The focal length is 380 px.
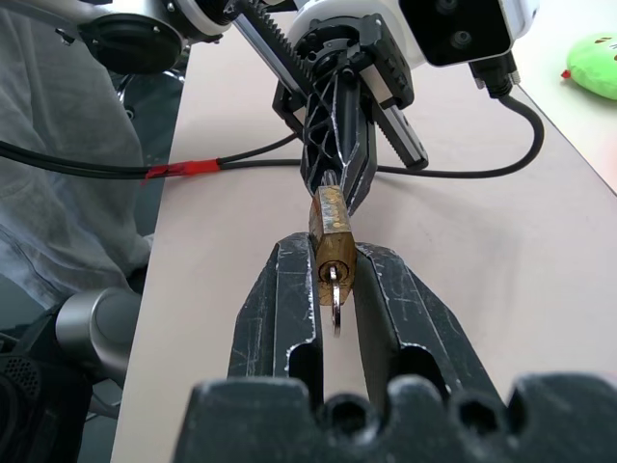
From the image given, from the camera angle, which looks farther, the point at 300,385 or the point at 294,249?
the point at 294,249

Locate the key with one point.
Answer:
(335, 311)

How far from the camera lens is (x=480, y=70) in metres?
0.175

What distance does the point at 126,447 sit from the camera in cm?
20.8

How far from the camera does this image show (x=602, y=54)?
0.388 m

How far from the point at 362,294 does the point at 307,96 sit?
0.380 ft

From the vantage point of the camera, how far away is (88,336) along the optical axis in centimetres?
37.2

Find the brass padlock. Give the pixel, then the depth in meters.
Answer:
[333, 238], 0.083 meters

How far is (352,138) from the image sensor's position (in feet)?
0.449

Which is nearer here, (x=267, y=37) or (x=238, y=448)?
(x=238, y=448)

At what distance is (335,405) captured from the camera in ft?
0.175

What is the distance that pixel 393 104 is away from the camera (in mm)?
170

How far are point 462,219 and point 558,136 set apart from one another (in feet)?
0.521

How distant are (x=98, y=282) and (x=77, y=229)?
0.377 ft

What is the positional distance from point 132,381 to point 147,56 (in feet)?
0.713

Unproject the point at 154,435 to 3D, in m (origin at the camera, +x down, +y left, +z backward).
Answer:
(0.115, 0.083, -0.212)

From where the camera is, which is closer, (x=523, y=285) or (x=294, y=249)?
(x=294, y=249)

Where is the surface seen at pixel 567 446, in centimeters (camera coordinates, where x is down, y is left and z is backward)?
(2.5, -3.0, -4.3)

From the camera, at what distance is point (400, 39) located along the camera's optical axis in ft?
0.589
